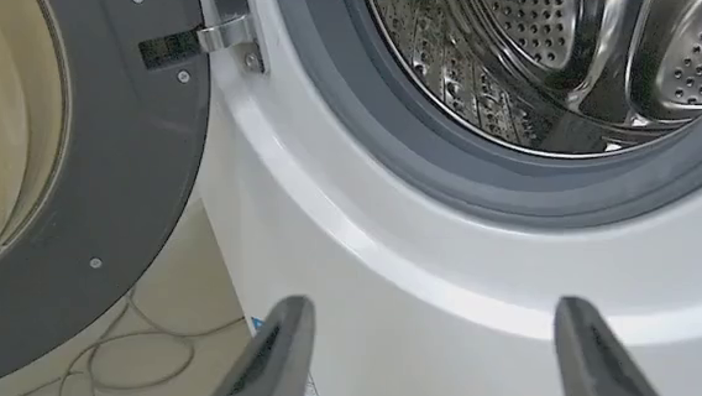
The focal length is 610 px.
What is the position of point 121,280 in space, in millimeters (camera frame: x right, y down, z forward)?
(-176, 64, 485)

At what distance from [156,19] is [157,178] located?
0.359 feet

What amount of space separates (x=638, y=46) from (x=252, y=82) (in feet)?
1.43

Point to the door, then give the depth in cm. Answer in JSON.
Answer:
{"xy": [127, 151], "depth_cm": 45.0}

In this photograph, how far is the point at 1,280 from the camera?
437 millimetres

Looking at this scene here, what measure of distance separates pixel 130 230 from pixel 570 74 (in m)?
0.53

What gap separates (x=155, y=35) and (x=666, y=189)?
1.121 feet

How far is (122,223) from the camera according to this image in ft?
1.53

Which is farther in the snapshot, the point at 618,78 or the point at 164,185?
the point at 618,78

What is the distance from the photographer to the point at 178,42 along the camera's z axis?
0.45 meters

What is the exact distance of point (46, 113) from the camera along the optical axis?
0.41 m

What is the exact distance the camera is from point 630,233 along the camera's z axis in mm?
355

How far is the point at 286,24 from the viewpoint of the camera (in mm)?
454

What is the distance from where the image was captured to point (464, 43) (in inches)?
30.77

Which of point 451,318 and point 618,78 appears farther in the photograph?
point 618,78

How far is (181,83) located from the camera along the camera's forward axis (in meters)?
0.46

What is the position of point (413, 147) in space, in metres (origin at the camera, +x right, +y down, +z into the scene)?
(0.045, -0.036, 0.446)

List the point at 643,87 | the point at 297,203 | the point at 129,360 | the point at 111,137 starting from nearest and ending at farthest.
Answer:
the point at 111,137 → the point at 297,203 → the point at 643,87 → the point at 129,360
